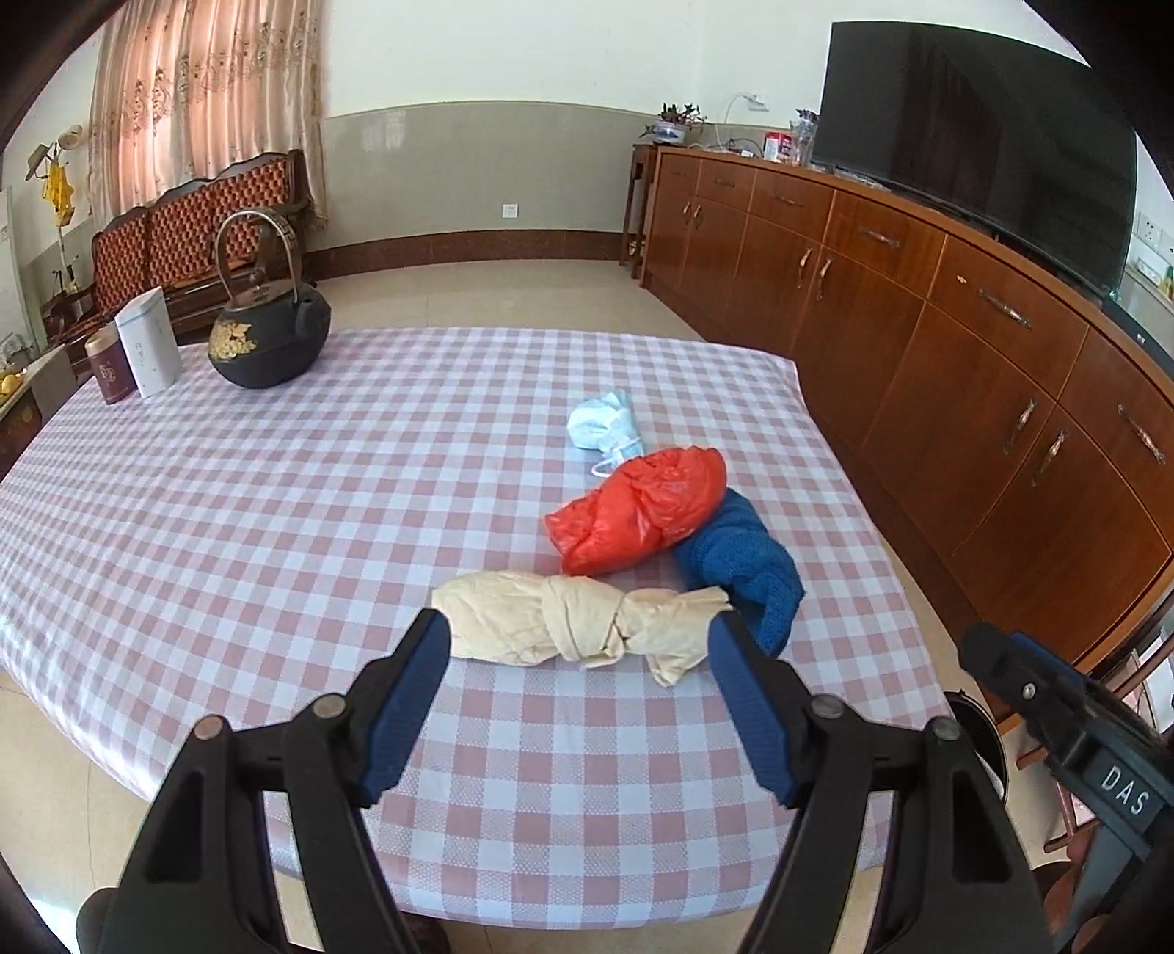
Which side of the image centre is crowded by the black iron kettle, left or right? left
A horizontal scan of the image sees the light-blue face mask before the black iron kettle. At which edge, left or right, does the scan finish? left
